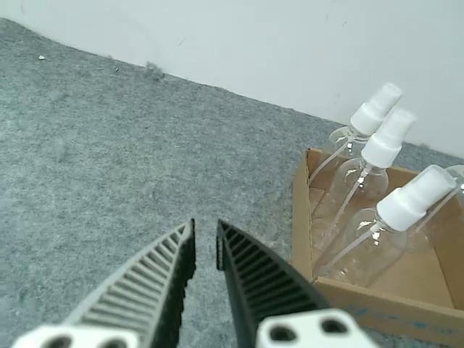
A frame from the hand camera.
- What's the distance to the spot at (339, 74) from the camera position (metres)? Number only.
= 0.542
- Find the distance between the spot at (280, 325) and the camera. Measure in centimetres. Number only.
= 8.1
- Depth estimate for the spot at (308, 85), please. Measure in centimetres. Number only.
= 56.6
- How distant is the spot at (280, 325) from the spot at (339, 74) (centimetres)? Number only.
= 53.0
